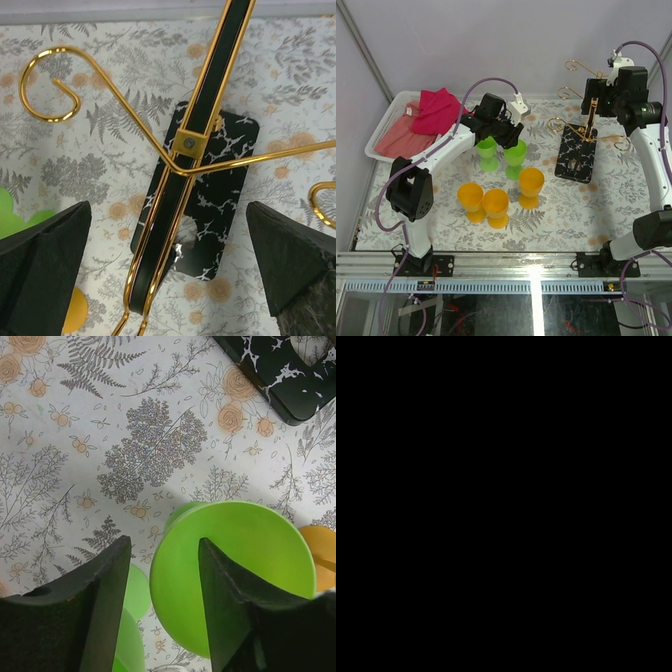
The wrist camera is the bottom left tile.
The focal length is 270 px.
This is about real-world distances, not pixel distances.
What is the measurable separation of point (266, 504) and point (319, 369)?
14.7 centimetres

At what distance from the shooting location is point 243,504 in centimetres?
13.3

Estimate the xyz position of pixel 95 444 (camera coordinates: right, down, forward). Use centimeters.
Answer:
(-7.9, -6.5, 29.8)

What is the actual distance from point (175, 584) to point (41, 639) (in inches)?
3.67

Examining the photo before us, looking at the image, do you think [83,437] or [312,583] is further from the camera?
[83,437]

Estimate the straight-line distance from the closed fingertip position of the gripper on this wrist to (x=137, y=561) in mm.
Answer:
161

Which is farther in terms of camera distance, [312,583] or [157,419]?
[157,419]

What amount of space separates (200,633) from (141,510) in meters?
0.177

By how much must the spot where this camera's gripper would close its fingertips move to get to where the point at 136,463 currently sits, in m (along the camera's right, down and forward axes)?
(-0.030, -0.065, 0.149)

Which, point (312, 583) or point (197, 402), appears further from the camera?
point (197, 402)

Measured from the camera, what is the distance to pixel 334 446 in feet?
0.976

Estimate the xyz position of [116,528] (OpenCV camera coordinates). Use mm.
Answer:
(-57, 27, 300)

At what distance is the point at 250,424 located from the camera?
29.7cm

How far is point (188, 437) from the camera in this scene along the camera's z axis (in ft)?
0.976

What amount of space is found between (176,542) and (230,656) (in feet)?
0.221

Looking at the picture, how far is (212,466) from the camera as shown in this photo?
29.8 centimetres

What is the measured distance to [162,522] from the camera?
0.300 m

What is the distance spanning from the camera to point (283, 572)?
0.141 meters

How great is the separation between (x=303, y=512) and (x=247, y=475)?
75 millimetres

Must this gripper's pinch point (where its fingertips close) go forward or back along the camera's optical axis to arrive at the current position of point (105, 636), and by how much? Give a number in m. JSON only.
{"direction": "back", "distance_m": 0.054}

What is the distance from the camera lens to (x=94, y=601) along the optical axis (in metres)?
0.080

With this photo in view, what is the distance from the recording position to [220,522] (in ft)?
0.460

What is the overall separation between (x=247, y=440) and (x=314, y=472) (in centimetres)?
8.2

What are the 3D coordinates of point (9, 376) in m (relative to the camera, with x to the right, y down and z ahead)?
(-0.174, -0.139, 0.297)

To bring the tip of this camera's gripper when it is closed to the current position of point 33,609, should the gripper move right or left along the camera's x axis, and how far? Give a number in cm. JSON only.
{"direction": "left", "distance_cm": 1.8}
